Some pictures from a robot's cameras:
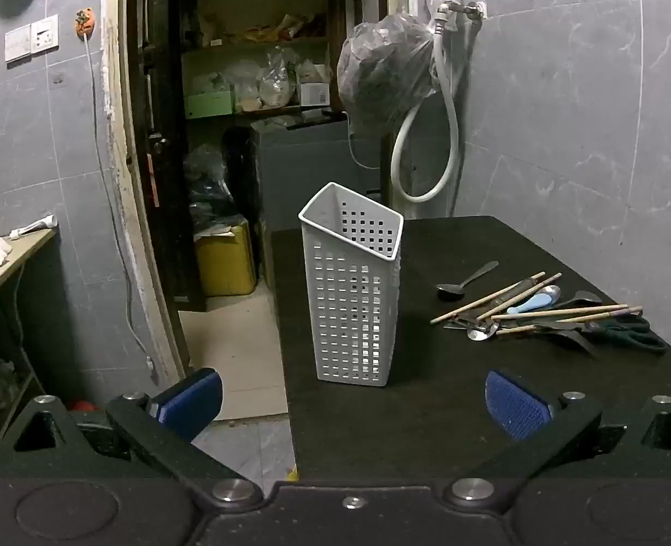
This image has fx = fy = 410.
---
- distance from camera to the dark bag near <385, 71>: 79.9cm
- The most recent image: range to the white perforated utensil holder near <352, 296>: 36.5cm
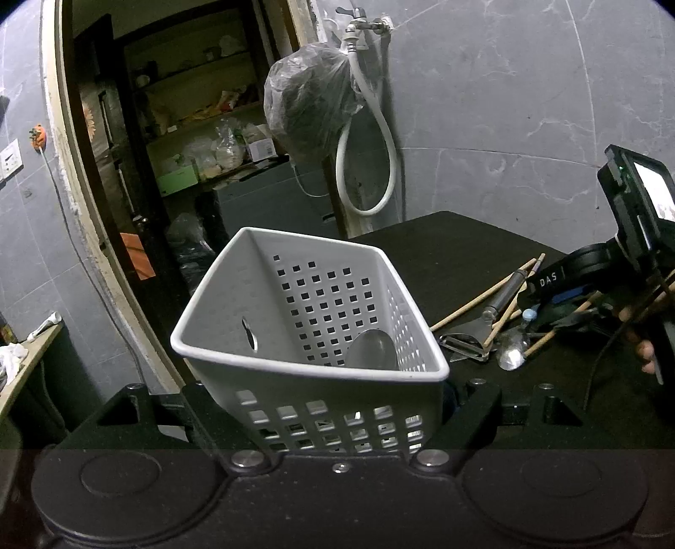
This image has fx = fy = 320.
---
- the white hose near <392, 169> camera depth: 78.7cm
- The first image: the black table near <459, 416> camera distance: 36.6cm
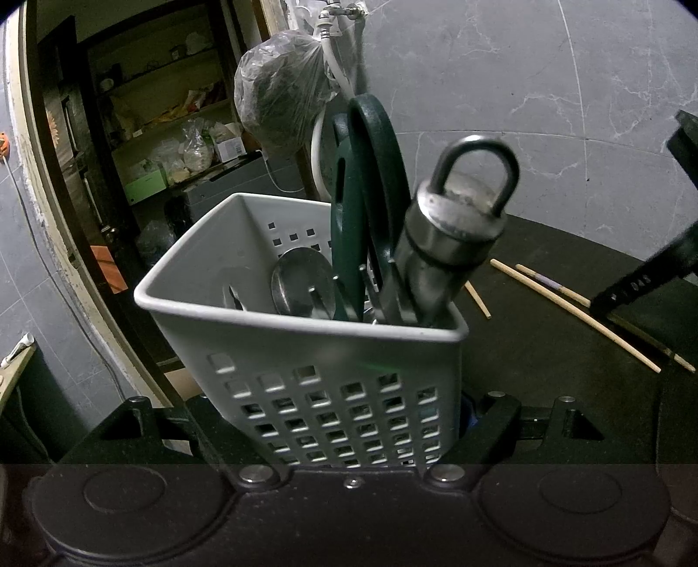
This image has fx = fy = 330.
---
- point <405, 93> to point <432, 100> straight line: 8.1cm
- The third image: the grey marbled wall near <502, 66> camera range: 35.3cm
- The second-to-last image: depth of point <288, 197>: 117.7cm
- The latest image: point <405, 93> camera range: 57.1cm
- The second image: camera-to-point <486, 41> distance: 35.9cm
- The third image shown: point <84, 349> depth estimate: 64.8cm
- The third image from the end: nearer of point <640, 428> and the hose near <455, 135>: point <640, 428>
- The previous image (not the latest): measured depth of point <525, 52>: 30.7cm
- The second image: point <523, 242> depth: 47.8cm
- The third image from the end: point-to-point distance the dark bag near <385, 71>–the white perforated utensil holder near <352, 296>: 63.3cm
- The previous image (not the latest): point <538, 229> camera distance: 45.9cm
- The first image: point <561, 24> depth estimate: 53.1cm
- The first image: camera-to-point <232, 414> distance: 135.5cm
